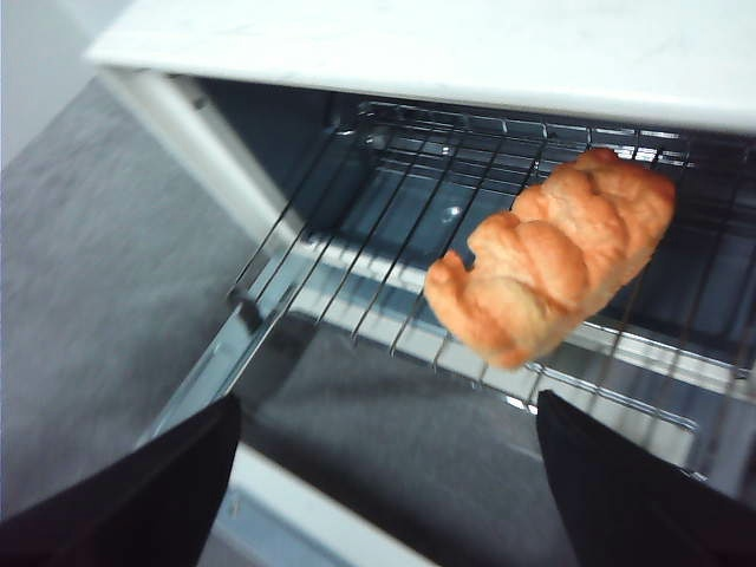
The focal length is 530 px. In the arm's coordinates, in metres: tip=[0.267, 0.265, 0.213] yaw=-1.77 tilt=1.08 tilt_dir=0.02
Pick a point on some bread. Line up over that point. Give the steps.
Bread: pixel (556, 255)
Where the gripper would land: (531, 563)
Offset right in the image ~ 0.045 m
Offset up in the image ~ 0.075 m
Image right, in the arm's axes = (cos(yaw), sin(yaw)) = (cos(-1.77), sin(-1.77)) = (-0.198, -0.980)
Image up, in the arm's axes = (-sin(yaw), cos(yaw)) = (0.980, -0.198)
Move = offset right * image right + offset up * image up = 0.045 * (-0.198, -0.980) + 0.075 * (0.980, -0.198) = (0.065, -0.059) m
Goal = tip + move = (0.267, 0.265) + (0.065, -0.059) = (0.332, 0.206) m
Length of the move = sqrt(0.065**2 + (-0.059)**2) = 0.088 m
Lined up to begin with (within 0.02 m)? 0.088 >= 0.02, so no
